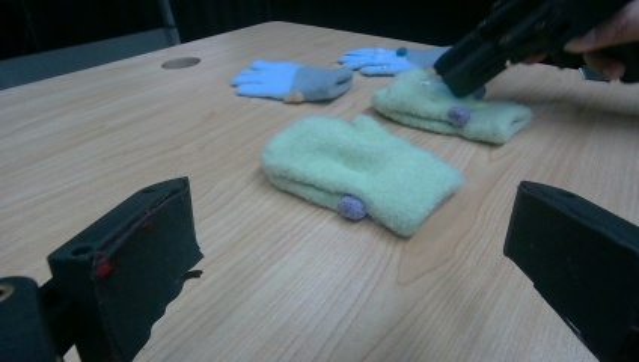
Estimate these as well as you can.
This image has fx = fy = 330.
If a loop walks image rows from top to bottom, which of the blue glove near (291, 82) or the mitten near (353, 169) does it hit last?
the mitten
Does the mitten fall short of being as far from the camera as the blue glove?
yes
